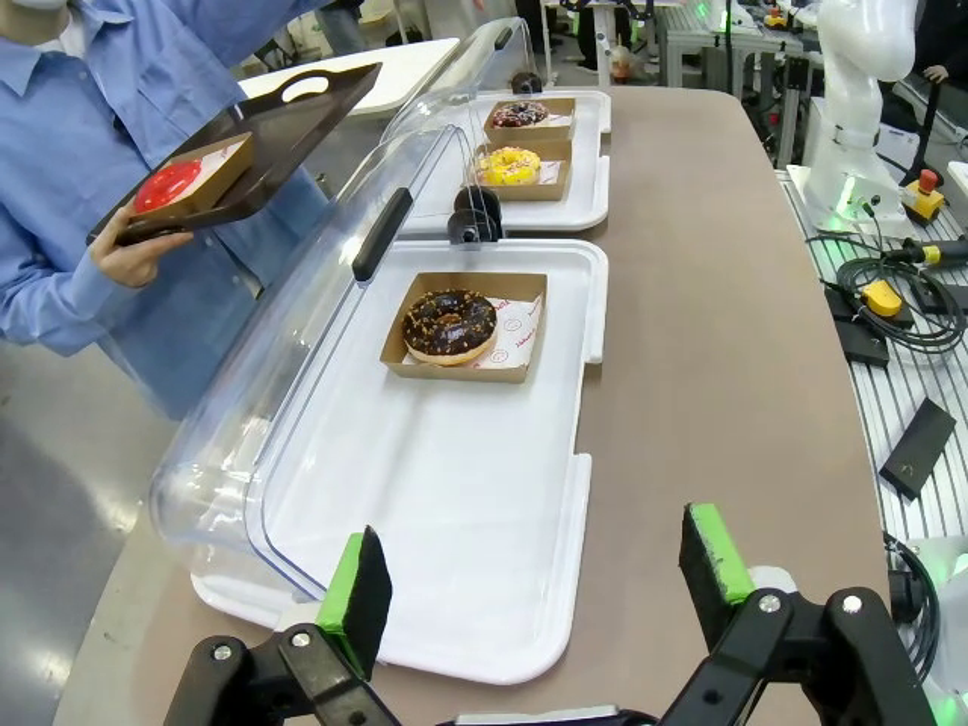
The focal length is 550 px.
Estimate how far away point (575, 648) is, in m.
0.339
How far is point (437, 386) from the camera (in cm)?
51.0
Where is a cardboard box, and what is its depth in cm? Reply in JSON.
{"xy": [511, 286], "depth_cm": 56.5}
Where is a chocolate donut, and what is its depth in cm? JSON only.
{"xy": [451, 324], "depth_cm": 52.5}
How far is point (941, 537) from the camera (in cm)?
43.1
